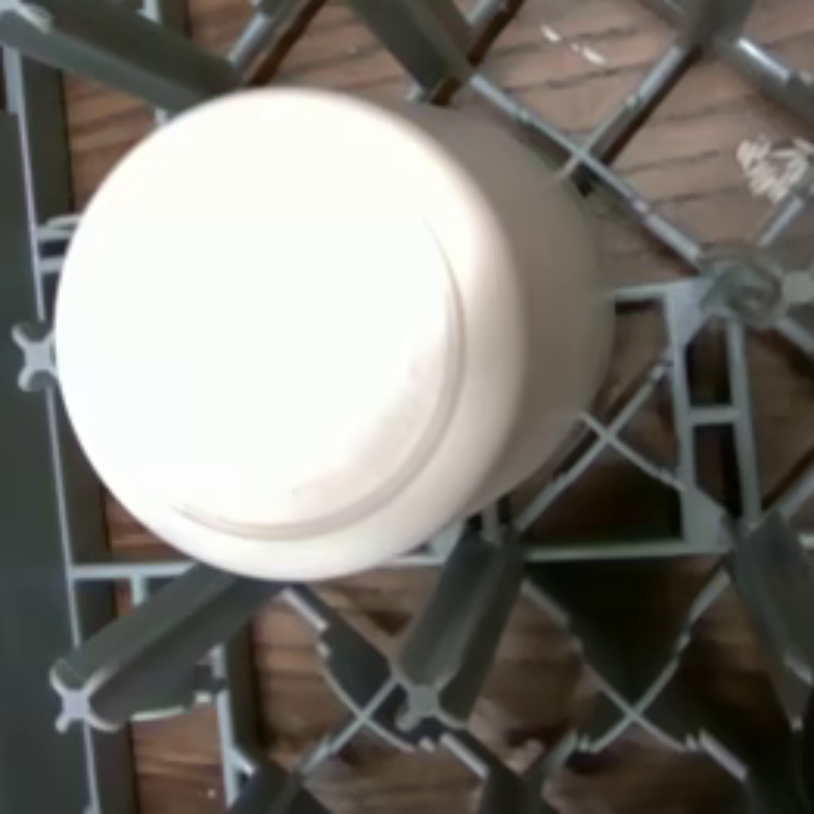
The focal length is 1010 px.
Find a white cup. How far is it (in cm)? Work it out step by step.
Pixel: (333, 312)
Opposite edges: (293, 578), (366, 99)
Size in the image = √((366 - 293)² + (578 - 99)²) = 485 px
Physical size ≈ 5.4 cm
Depth = focal length · physical size / size in the image = 1010 · 5.4 / 485 = 11.2 cm
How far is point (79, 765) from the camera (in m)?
0.227
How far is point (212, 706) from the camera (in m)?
0.241
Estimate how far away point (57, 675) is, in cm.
14.9
